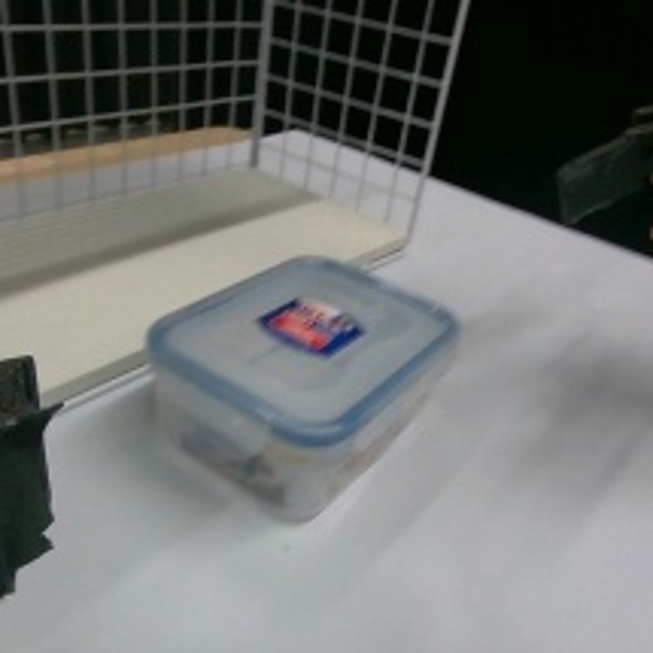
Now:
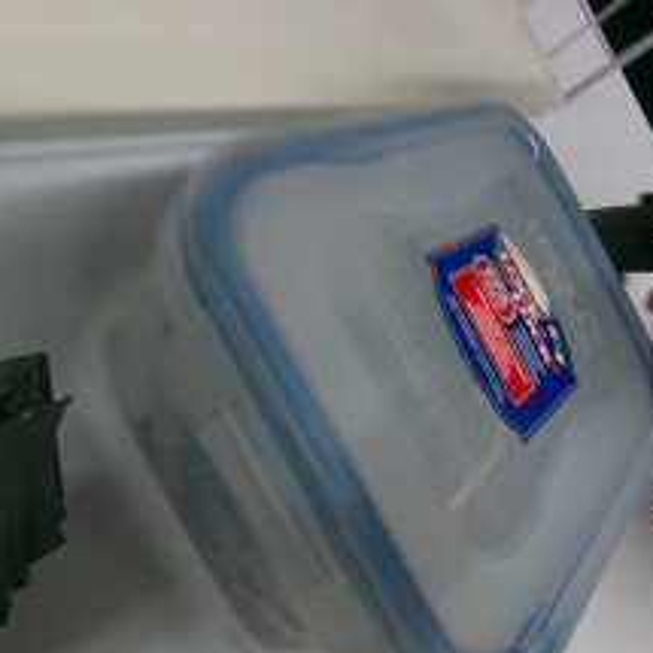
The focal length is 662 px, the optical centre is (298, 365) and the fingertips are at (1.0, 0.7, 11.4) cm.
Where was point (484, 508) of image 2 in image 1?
[307, 381]
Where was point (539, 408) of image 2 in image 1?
[334, 347]
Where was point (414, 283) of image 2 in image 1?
[250, 329]
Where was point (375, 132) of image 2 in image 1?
[224, 292]
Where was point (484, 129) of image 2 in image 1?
[285, 269]
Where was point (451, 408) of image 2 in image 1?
[278, 358]
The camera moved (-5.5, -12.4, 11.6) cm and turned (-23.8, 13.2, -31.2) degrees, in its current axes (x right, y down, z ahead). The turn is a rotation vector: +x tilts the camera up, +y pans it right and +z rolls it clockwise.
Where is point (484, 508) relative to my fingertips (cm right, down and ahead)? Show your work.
In image 1: (307, 381)
Lens distortion: small
Corrected for the turn = (307, 381) rotated by (23.8, -13.2, 31.2) degrees = (222, 61)
Parallax in y = 61 - 508 = -447 px
Pixels from centre = 61 - 365 = -304 px
Depth = (focal length * move down - pixels from centre * move ahead) / parallax = (662 * (-12.4) - (-304) * 11.6) / (-447) = (-8208.8 - (-3526.4)) / (-447) = -4682.4 / (-447) = 10.5 cm
Right of the camera = (x - centre x) * depth / focal length = (484 - 298) * 10.5 / 662 = 3.0 cm
Down from the camera = (y - centre y) * depth / focal length = (508 - 365) * 10.5 / 662 = 2.3 cm
From the fingertips = (right, down, depth) - fingertips = (3.0, 2.3, 10.5) - (1.0, 0.7, 11.4) = (2.0, 1.6, -0.9) cm
Between the fingers? maybe
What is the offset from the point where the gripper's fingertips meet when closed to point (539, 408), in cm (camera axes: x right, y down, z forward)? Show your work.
In image 1: (334, 347)
Lens distortion: small
Corrected for the turn = (334, 347) rotated by (23.8, -13.2, 31.2) degrees = (267, 44)
Parallax in y = 44 - 408 = -364 px
Pixels from centre = 44 - 365 = -321 px
Depth = (focal length * move down - pixels from centre * move ahead) / parallax = (662 * (-12.4) - (-321) * 11.6) / (-364) = (-8208.8 - (-3723.6)) / (-364) = -4485.2 / (-364) = 12.3 cm
Right of the camera = (x - centre x) * depth / focal length = (539 - 298) * 12.3 / 662 = 4.5 cm
Down from the camera = (y - centre y) * depth / focal length = (408 - 365) * 12.3 / 662 = 0.8 cm
From the fingertips = (right, down, depth) - fingertips = (4.5, 0.8, 12.3) - (1.0, 0.7, 11.4) = (3.5, 0.1, 0.9) cm
Between the fingers? maybe
